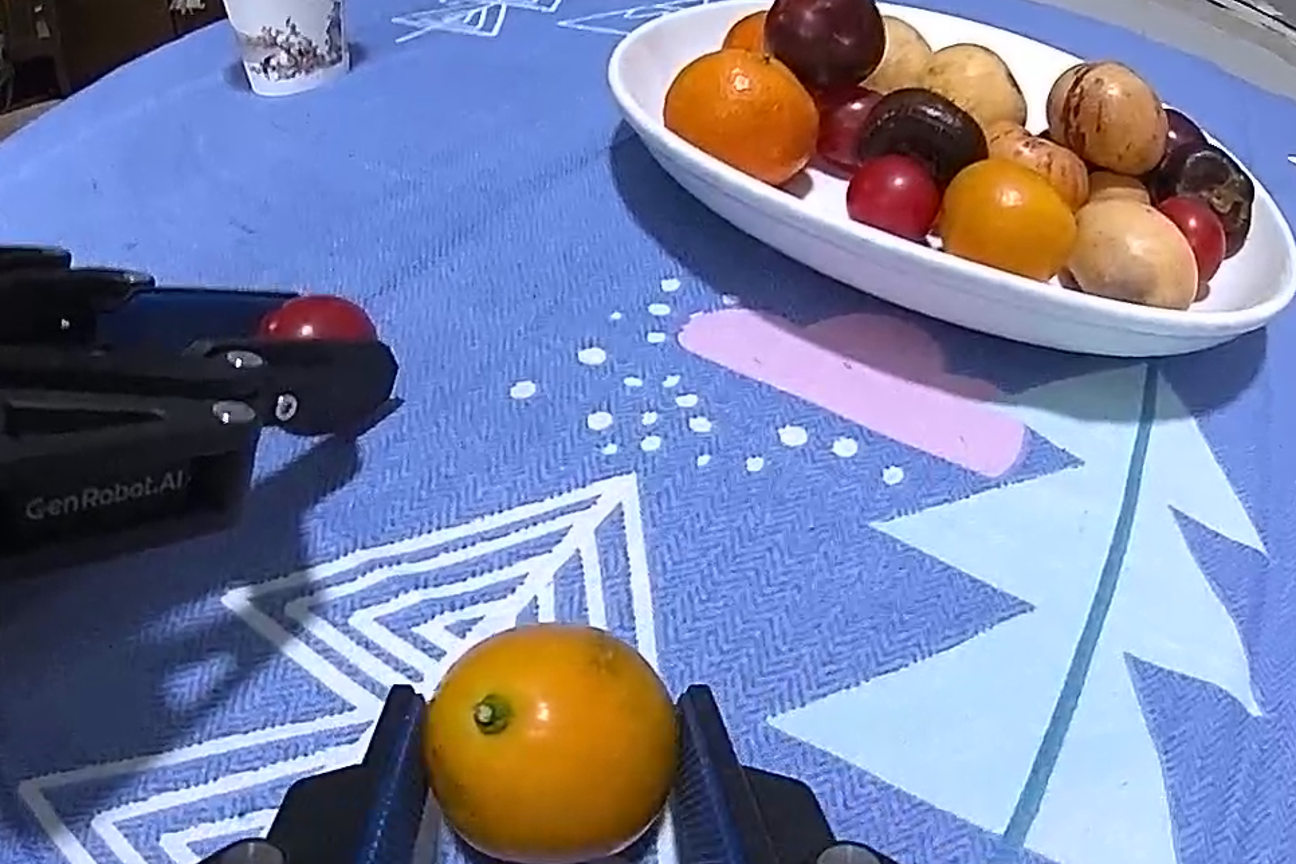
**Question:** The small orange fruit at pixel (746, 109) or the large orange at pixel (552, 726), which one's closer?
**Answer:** the large orange

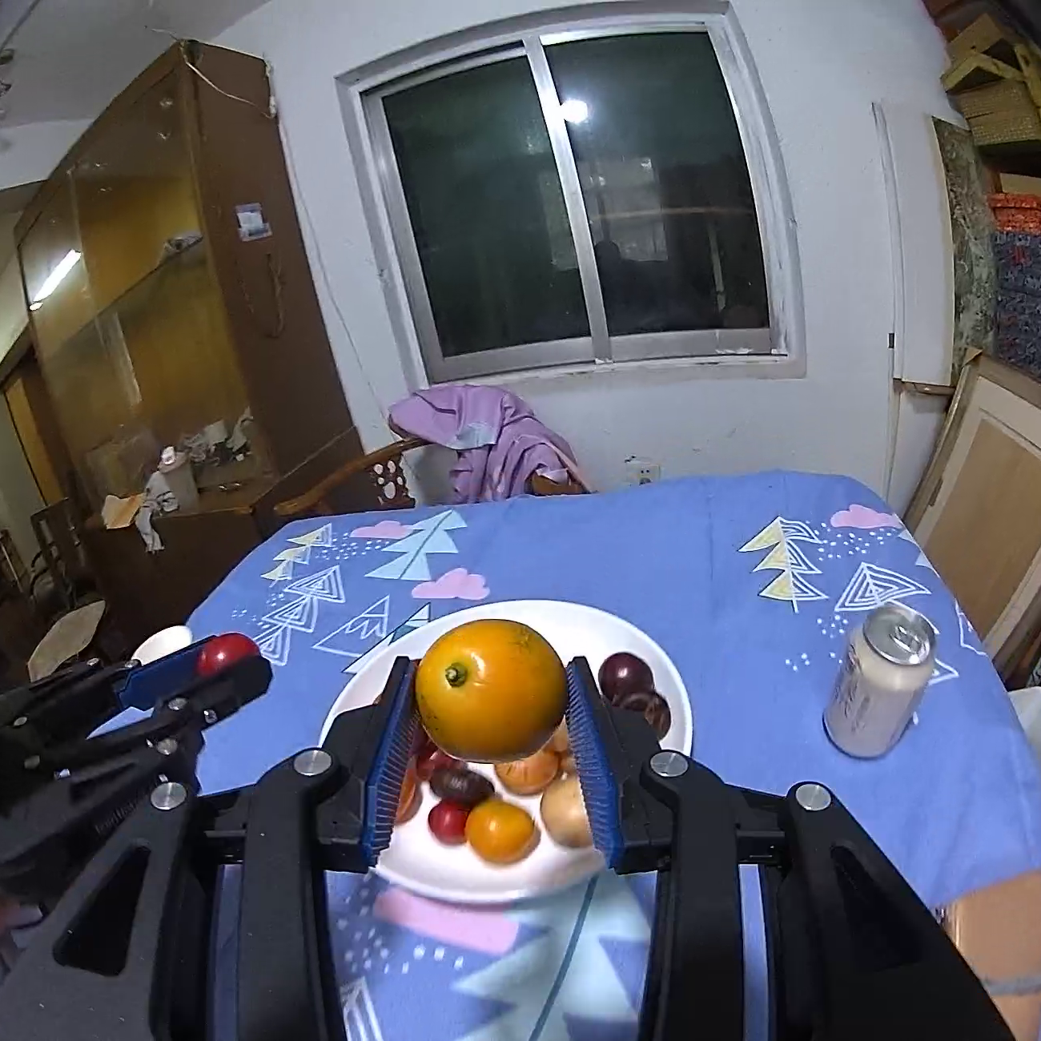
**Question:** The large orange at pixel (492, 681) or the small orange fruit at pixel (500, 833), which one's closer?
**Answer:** the large orange

